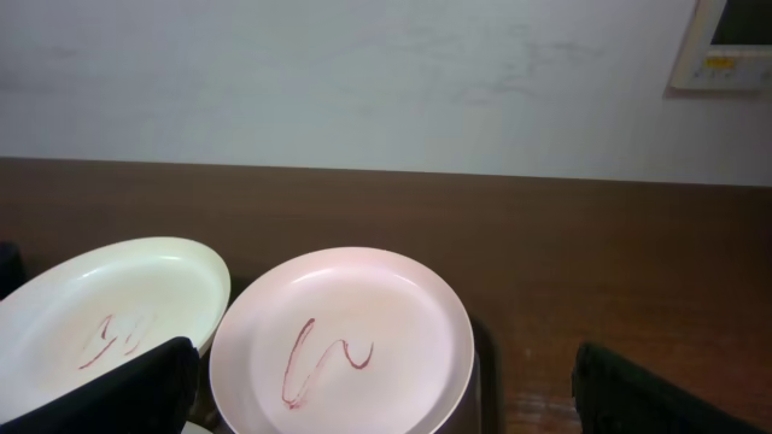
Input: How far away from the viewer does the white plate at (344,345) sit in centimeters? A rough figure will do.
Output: approx. 29 centimetres
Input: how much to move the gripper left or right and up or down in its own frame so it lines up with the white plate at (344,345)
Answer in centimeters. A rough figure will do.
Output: left 3 centimetres and down 14 centimetres
